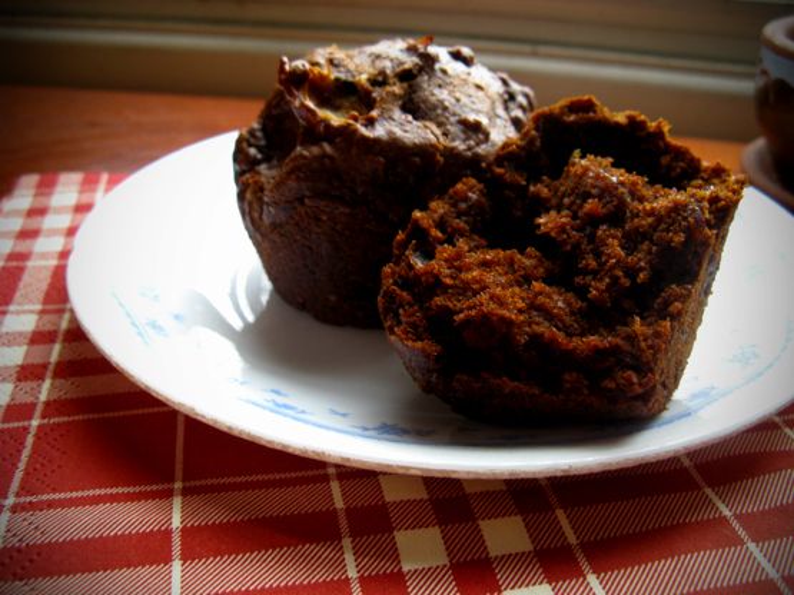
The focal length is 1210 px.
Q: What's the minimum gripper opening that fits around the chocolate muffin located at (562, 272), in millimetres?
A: 72 millimetres
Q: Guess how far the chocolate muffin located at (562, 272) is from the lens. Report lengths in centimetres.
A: The chocolate muffin located at (562, 272) sits about 23.8 centimetres away.
